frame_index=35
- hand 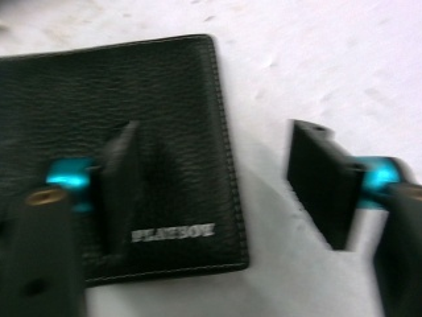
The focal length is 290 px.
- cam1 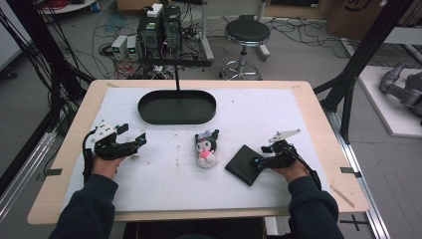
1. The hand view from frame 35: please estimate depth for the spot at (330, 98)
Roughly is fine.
Around 13 cm.
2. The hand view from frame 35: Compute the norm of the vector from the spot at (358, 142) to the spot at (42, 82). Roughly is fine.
Around 14 cm.
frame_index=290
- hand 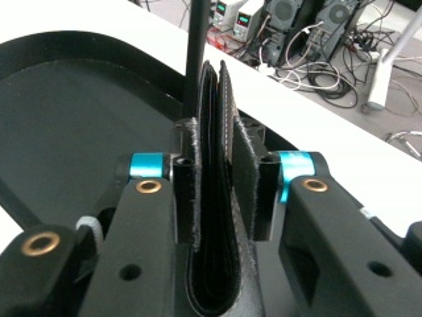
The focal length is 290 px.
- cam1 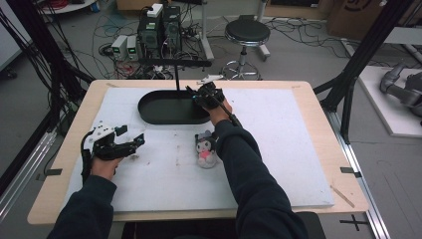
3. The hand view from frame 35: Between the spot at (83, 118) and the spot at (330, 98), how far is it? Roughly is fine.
Around 10 cm.
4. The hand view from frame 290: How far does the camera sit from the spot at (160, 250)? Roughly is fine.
Around 6 cm.
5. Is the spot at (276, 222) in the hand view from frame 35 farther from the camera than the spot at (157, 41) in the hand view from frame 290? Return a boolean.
False
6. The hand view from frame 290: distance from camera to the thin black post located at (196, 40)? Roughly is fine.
Around 18 cm.
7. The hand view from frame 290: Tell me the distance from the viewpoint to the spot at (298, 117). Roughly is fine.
Around 28 cm.
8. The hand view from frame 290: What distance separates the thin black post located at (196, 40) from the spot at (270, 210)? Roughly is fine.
Around 13 cm.
